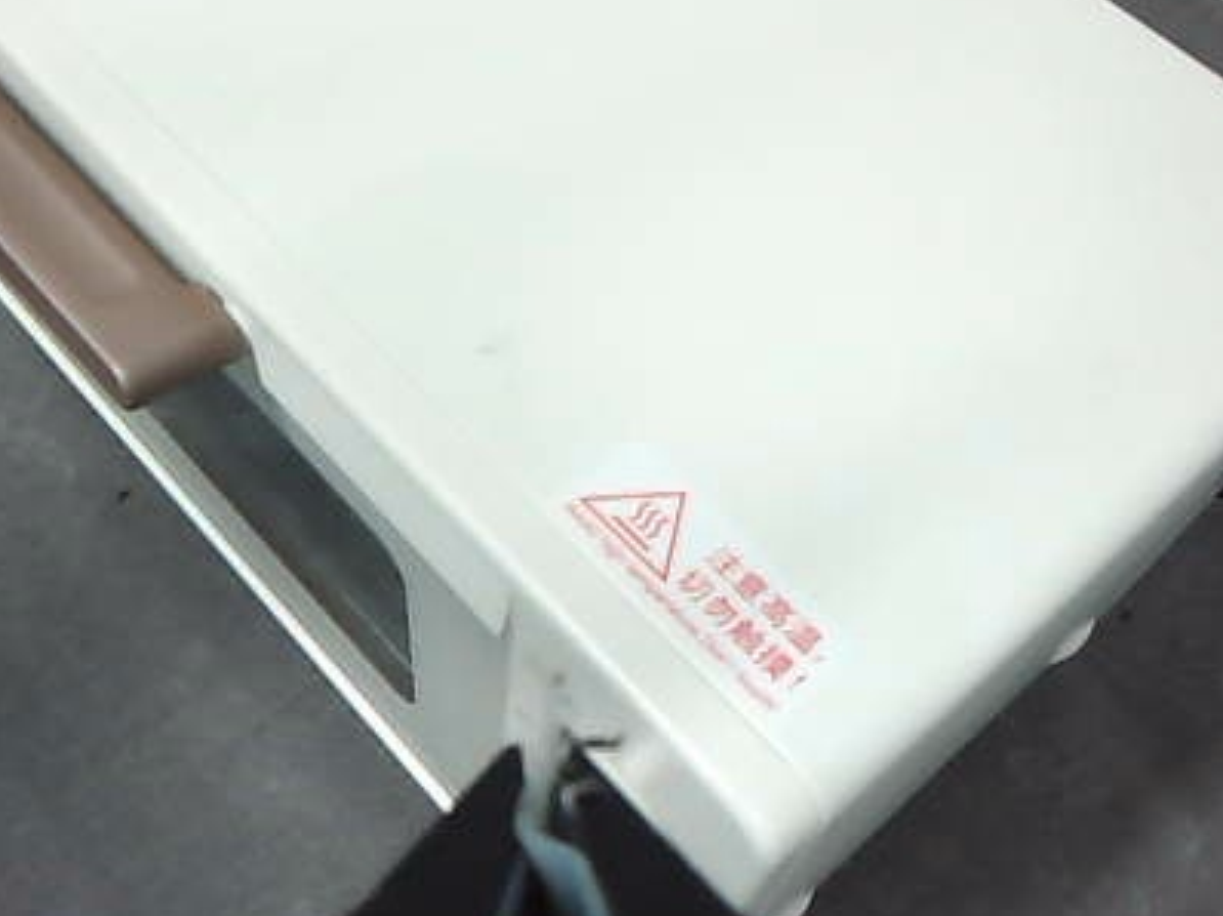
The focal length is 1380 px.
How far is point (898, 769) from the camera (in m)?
0.233
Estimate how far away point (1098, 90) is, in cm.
29.2
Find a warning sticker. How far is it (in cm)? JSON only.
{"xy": [711, 579], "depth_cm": 23.2}
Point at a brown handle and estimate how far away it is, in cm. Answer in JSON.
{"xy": [149, 330], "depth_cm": 26.4}
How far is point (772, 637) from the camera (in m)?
0.227
